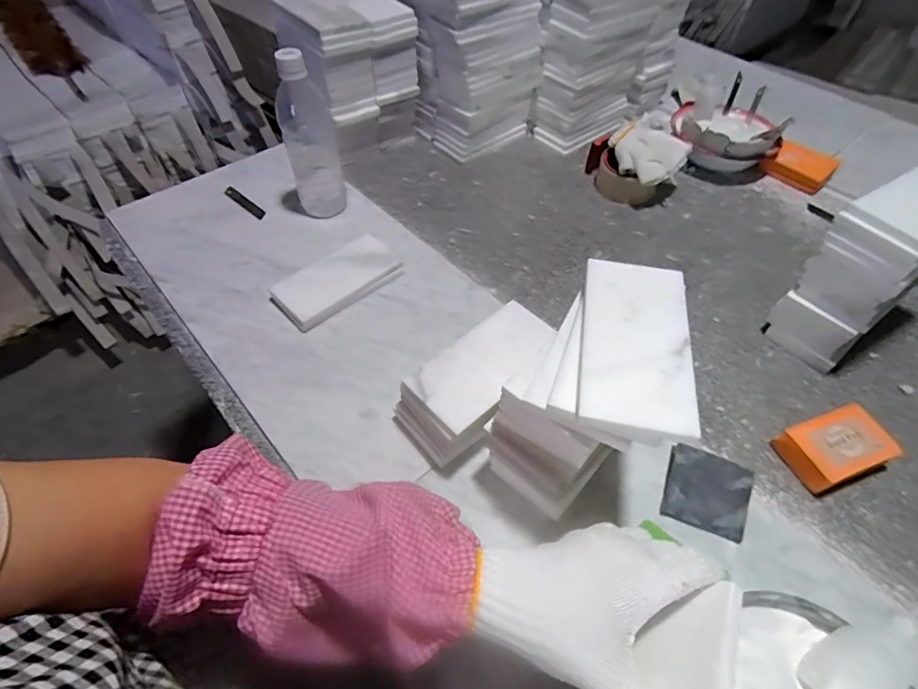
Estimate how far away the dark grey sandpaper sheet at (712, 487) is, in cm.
43.5
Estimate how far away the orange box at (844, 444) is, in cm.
47.0
